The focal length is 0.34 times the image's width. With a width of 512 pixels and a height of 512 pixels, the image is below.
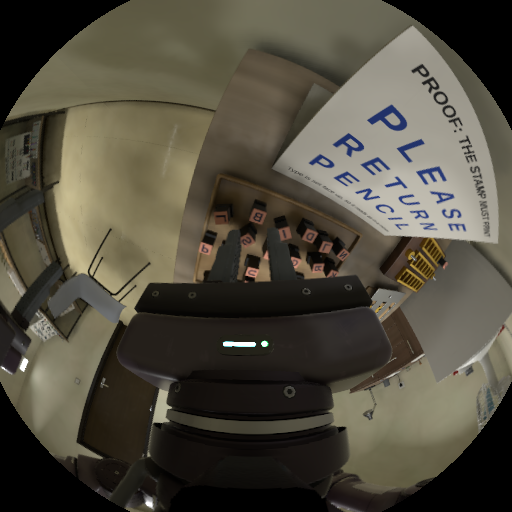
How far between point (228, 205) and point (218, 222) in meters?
0.028

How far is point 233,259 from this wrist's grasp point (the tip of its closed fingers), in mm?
51

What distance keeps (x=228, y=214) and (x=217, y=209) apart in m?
0.015

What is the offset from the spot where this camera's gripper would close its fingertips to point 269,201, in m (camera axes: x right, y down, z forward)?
(0.019, -0.053, 0.052)

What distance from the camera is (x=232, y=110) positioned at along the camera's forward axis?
151mm

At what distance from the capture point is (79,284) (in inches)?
31.03

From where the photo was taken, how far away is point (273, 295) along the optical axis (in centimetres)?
7.1

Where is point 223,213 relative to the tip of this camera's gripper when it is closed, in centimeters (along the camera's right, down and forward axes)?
(-3.5, -3.2, 2.8)

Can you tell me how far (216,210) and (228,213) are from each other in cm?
1.5

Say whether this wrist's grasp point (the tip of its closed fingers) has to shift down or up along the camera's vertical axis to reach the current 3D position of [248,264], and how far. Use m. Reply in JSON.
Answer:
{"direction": "down", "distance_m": 0.029}

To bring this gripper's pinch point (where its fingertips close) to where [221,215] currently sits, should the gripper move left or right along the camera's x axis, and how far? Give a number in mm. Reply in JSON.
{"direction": "left", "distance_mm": 38}

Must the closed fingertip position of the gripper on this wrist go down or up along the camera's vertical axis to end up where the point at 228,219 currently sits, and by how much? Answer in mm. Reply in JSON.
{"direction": "up", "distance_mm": 26}

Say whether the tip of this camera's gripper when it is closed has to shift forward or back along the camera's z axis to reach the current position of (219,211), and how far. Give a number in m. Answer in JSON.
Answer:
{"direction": "forward", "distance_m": 0.029}

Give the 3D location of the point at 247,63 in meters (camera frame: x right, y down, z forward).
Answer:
(-0.010, -0.230, 0.111)

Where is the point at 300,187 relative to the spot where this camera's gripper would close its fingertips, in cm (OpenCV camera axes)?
(6.0, -7.2, 4.5)

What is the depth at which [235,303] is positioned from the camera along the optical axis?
2.68 inches

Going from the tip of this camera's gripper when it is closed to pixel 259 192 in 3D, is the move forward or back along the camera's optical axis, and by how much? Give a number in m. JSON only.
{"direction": "forward", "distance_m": 0.045}

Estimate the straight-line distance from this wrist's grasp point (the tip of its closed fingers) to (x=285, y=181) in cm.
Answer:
9.7

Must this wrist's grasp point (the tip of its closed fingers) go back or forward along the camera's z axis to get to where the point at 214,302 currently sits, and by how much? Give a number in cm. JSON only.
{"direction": "back", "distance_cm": 9.4}

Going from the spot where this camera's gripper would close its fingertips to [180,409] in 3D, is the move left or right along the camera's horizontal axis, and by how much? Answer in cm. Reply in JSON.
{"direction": "left", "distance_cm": 2.0}
